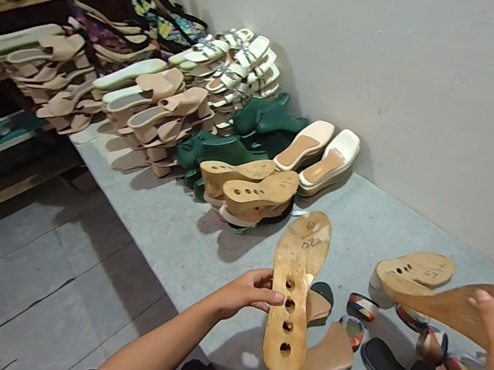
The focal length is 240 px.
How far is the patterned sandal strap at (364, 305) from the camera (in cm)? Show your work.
Edges: (347, 301), (377, 314)
Real size ≈ 7.4 cm
Apparent size = √((377 - 347)² + (314 - 301)²) = 33 px
Depth = focal length · real size / apparent size = 240 · 7.4 / 33 = 53.8 cm
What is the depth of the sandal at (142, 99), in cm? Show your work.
Edges: (108, 117), (179, 70)
Real size ≈ 25.4 cm
Apparent size = √((179 - 108)² + (117 - 70)²) = 85 px
Depth = focal length · real size / apparent size = 240 · 25.4 / 85 = 71.7 cm
